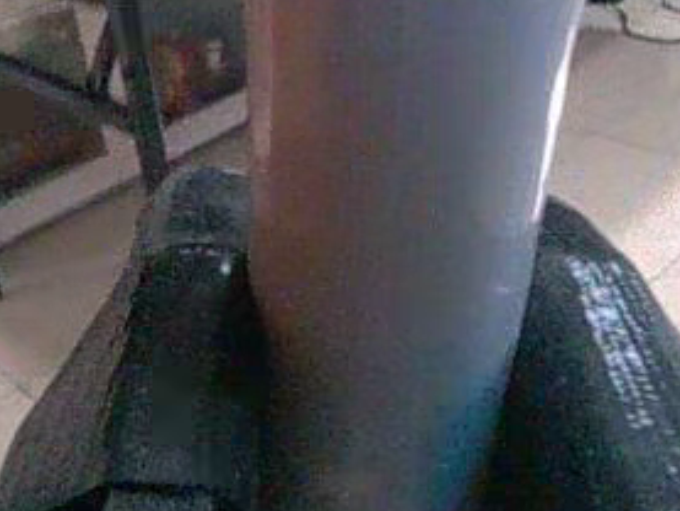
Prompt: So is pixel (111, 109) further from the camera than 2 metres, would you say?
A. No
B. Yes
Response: A.

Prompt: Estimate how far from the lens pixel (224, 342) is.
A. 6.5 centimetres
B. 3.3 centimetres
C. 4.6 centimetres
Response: A.

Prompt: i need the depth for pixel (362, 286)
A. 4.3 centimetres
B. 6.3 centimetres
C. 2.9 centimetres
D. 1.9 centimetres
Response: B.

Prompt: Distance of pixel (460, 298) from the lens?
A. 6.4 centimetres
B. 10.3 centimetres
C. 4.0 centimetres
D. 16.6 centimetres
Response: A.

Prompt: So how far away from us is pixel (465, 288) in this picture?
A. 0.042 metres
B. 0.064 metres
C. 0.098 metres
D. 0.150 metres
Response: B.

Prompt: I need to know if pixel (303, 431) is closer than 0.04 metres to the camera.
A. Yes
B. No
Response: B.

